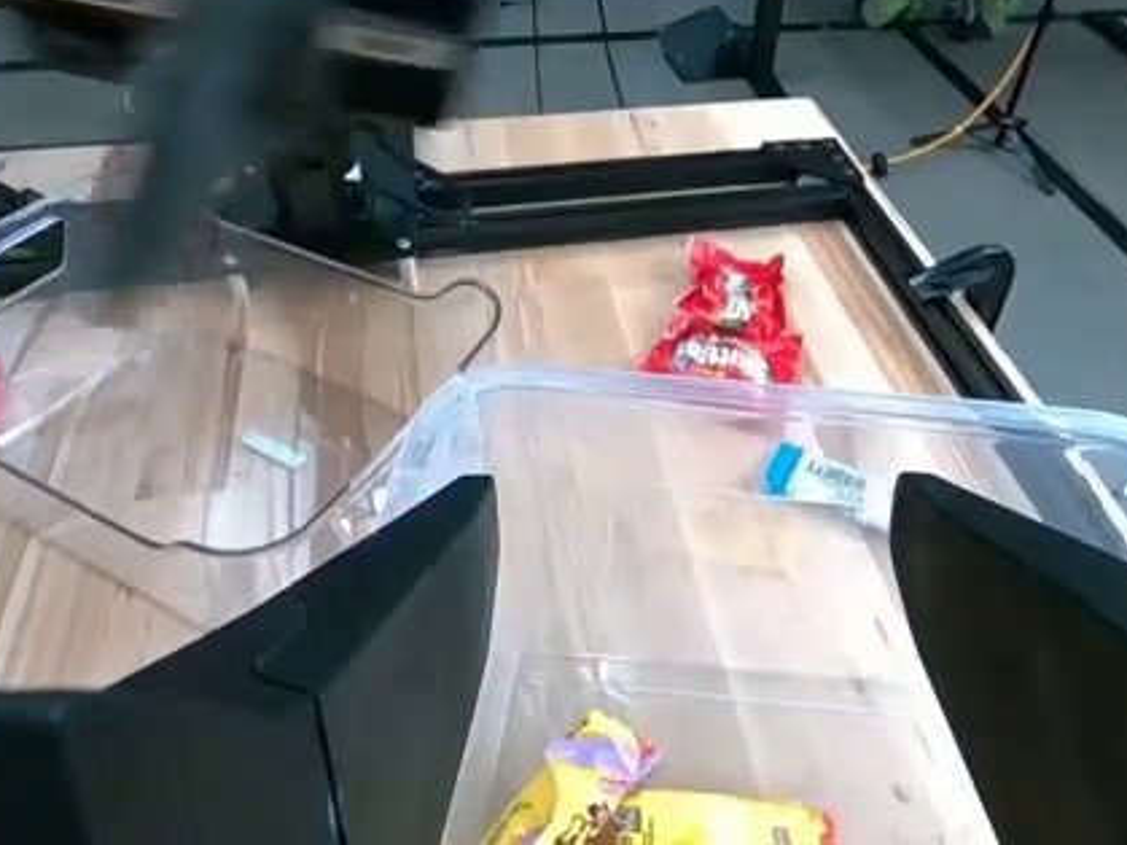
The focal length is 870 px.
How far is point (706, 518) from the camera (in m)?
0.440
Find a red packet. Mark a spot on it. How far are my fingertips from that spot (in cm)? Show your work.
Where the fingertips would meet: pixel (710, 509), depth ≈ 10.9 cm
Red packet: pixel (700, 351), depth ≈ 50.8 cm
Ahead = object depth − fingertip depth = 50.8 − 10.9 = 39.9 cm
Right of the fingertips ≈ 3.3 cm
Down from the fingertips ≈ -2.4 cm
Total distance = √(ahead² + right² + down²) = √(39.9² + 3.3² + (-2.4)²) = 40.1 cm
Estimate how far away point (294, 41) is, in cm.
18.2
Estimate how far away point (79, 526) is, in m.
0.421
